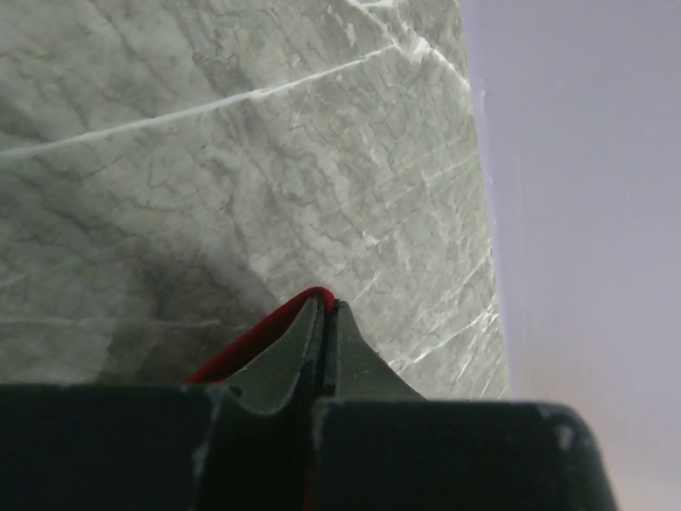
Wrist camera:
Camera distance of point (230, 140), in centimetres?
Approximately 16.7 centimetres.
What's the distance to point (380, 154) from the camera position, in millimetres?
Approximately 238 millimetres.
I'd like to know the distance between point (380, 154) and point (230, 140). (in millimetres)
Approximately 94 millimetres.
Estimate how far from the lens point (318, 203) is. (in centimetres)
Approximately 21.4 centimetres.
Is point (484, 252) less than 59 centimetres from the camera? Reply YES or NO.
YES.
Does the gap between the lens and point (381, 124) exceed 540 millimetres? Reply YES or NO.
NO.
